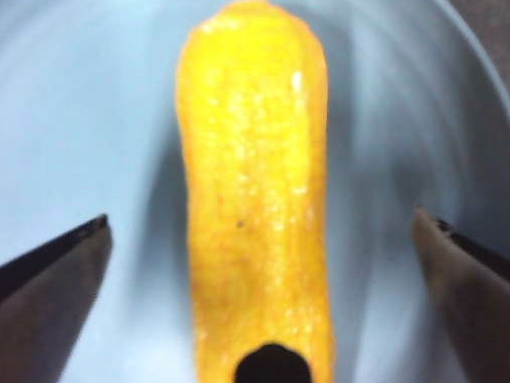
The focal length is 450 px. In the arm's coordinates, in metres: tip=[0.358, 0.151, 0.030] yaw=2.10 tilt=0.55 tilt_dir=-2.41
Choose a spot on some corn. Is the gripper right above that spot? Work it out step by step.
Corn: pixel (252, 172)
Spot straight below the gripper: (265, 226)
Gap right in the image ~ 0.000 m
Gap up in the image ~ 0.013 m
Image right, in the arm's axes = (cos(yaw), sin(yaw)) = (cos(2.10), sin(2.10)) = (-0.505, 0.863)
Image up, in the arm's axes = (-sin(yaw), cos(yaw)) = (-0.863, -0.505)
Move = gap right * image right + gap up * image up = 0.000 * (-0.505, 0.863) + 0.013 * (-0.863, -0.505) = (-0.011, -0.007) m
Target = tip + move = (0.358, 0.151) + (-0.011, -0.007) = (0.347, 0.144) m
Length of the move = sqrt((-0.011)**2 + (-0.007)**2) = 0.013 m
Lined up (within 0.02 m)? 0.013 < 0.02, so yes
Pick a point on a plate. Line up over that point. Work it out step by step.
Plate: pixel (57, 80)
Spot straight below the gripper: (265, 226)
Gap right in the image ~ -0.072 m
Gap up in the image ~ 0.047 m
Image right, in the arm's axes = (cos(yaw), sin(yaw)) = (cos(2.10), sin(2.10)) = (-0.505, 0.863)
Image up, in the arm's axes = (-sin(yaw), cos(yaw)) = (-0.863, -0.505)
Move = gap right * image right + gap up * image up = -0.072 * (-0.505, 0.863) + 0.047 * (-0.863, -0.505) = (-0.004, -0.086) m
Target = tip + move = (0.358, 0.151) + (-0.004, -0.086) = (0.354, 0.065) m
Length of the move = sqrt((-0.004)**2 + (-0.086)**2) = 0.086 m
Lined up before the move (within 0.02 m)? 0.086 >= 0.02, so no
